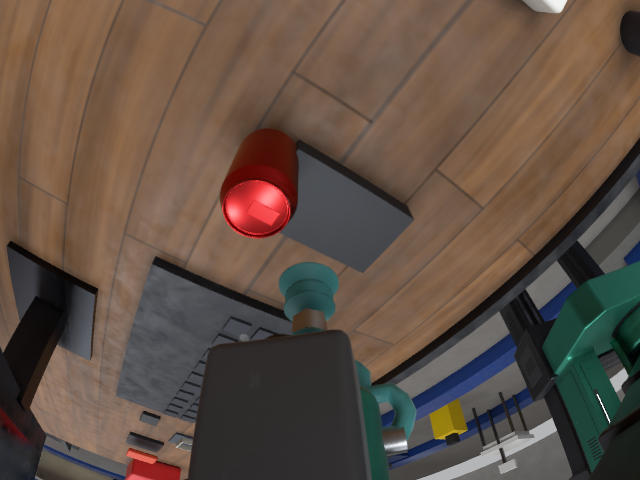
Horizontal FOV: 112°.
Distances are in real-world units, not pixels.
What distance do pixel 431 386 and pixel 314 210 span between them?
290.8cm

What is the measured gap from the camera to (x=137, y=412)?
0.805 m

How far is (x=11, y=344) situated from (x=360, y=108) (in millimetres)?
664

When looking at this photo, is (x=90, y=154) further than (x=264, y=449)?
Yes

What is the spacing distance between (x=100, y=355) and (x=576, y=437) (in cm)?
114.4

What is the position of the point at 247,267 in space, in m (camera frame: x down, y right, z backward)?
(0.038, -0.101, -0.448)

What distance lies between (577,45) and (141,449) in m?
1.841

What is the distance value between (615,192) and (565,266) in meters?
0.793

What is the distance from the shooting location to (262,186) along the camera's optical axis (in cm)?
24.3

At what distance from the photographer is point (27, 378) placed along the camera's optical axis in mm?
354

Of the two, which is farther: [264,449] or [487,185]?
[487,185]

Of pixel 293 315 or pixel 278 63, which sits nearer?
pixel 293 315

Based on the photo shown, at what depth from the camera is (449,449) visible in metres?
4.487

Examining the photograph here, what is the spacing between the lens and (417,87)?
30.7 cm

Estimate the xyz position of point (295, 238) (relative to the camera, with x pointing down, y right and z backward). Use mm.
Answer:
(-2, -29, -383)

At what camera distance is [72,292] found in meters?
0.451

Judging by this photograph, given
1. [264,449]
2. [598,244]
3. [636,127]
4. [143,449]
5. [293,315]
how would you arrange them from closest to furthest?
[264,449], [293,315], [636,127], [143,449], [598,244]

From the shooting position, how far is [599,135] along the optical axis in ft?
1.088

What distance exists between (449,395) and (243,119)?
3021mm

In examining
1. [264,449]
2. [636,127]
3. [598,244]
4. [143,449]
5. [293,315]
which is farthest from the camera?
[598,244]

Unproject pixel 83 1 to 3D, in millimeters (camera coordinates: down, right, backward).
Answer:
(-253, -251, -214)

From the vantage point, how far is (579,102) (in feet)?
1.001

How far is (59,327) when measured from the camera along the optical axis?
47.6 centimetres
